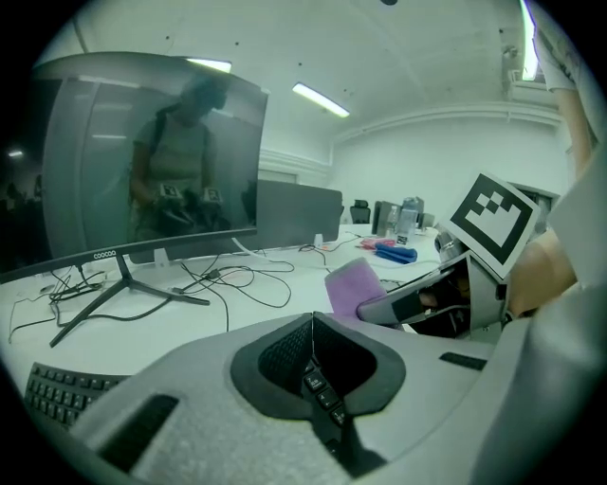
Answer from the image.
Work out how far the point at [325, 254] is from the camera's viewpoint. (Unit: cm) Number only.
53.5
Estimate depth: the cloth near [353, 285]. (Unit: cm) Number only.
16.4
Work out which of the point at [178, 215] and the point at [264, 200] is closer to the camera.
point at [178, 215]
